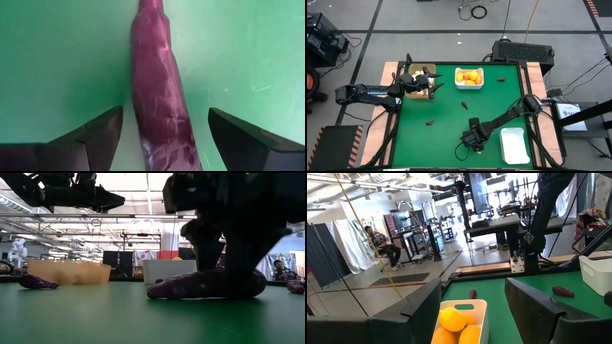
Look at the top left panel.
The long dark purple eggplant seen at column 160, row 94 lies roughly 24 mm from the fingertips.
